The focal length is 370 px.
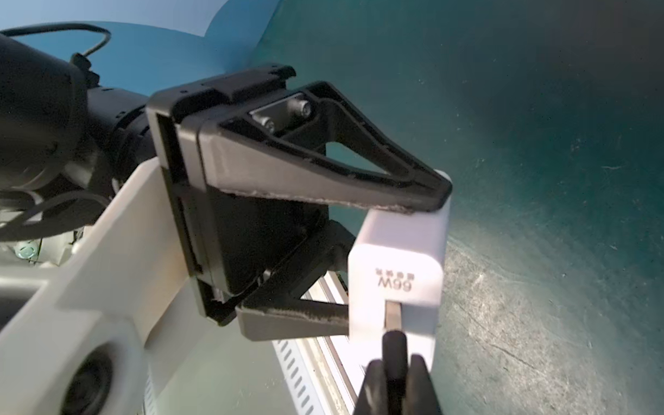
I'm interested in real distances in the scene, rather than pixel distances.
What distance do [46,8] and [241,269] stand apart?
2.051 feet

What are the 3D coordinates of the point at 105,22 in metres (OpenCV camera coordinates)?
(-0.345, -0.269, 0.607)

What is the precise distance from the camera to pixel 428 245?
10.6cm

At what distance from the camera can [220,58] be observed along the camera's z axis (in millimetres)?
695

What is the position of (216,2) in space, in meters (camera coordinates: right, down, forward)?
(-0.187, -0.320, 0.623)

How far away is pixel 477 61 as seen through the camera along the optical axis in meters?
0.32

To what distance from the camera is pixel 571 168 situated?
0.824 ft

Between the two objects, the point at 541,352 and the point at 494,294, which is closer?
the point at 541,352

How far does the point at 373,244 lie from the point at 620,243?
0.22m

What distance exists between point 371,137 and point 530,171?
7.76 inches

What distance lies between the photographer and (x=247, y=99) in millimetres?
145

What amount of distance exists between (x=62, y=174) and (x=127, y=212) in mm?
83

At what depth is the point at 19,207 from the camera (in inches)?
7.84

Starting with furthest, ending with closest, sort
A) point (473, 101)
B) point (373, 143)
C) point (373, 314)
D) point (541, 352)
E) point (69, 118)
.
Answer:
point (473, 101), point (541, 352), point (69, 118), point (373, 143), point (373, 314)

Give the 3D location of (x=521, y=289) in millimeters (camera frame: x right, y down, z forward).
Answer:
(149, 60, 272)

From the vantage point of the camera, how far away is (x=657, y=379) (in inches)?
8.05

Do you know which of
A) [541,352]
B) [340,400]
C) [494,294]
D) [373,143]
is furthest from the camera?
[340,400]

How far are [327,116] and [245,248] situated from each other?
6.1 cm

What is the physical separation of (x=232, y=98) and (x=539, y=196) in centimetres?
23.9

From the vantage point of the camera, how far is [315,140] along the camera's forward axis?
0.15 metres

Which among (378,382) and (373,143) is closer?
(378,382)

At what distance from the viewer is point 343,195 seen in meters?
0.12
